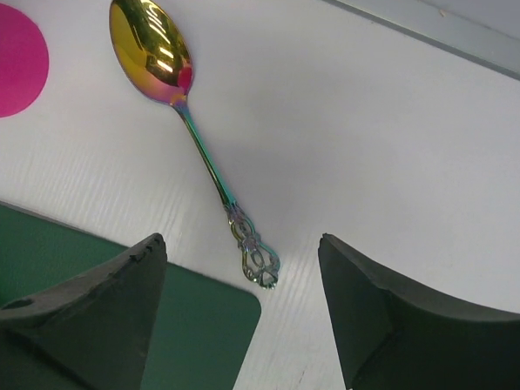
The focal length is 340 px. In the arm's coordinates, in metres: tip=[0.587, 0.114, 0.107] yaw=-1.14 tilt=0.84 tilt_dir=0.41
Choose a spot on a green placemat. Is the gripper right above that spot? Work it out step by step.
Green placemat: pixel (21, 253)
Going straight down, the gripper lands at: (241, 220)
Offset right in the picture ≈ -0.150 m
Offset up in the picture ≈ -0.023 m
Picture right, in the arm's axes = (cos(yaw), sin(yaw)) = (cos(-1.14), sin(-1.14)) = (0.418, -0.909)
Picture up, in the arm's axes = (-sin(yaw), cos(yaw)) = (0.909, 0.418)
Move = offset right × picture right + offset up × picture up = -0.150 × (0.418, -0.909) + (-0.023) × (0.909, 0.418) = (-0.084, 0.127) m
Target = tip + move = (0.587, 0.114) + (-0.084, 0.127) = (0.503, 0.241) m
Length of the move = √((-0.084)² + 0.127²) = 0.152 m
Lined up (within 0.02 m)? 0.152 ≥ 0.02, so no
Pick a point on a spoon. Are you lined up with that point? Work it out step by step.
Spoon: pixel (149, 44)
Going straight down, the gripper lands at: (241, 220)
Offset right in the picture ≈ -0.055 m
Offset up in the picture ≈ 0.108 m
Picture right, in the arm's axes = (cos(yaw), sin(yaw)) = (cos(-1.14), sin(-1.14)) = (0.418, -0.909)
Picture up, in the arm's axes = (-sin(yaw), cos(yaw)) = (0.909, 0.418)
Move = offset right × picture right + offset up × picture up = -0.055 × (0.418, -0.909) + 0.108 × (0.909, 0.418) = (0.075, 0.095) m
Target = tip + move = (0.587, 0.114) + (0.075, 0.095) = (0.662, 0.209) m
Length of the move = √(0.075² + 0.095²) = 0.121 m
Lined up (within 0.02 m)? 0.121 ≥ 0.02, so no
